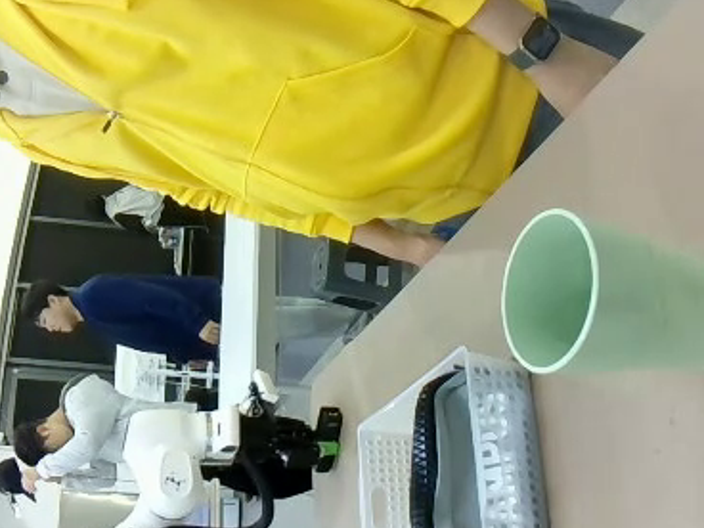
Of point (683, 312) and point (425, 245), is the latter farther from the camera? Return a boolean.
True

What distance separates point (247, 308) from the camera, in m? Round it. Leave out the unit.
2.12

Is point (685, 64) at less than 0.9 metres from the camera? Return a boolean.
True

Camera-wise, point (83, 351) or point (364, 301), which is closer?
point (364, 301)

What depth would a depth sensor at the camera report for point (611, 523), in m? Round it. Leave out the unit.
0.49

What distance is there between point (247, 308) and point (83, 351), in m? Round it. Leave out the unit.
4.04

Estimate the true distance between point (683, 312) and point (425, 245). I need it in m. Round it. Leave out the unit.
0.65

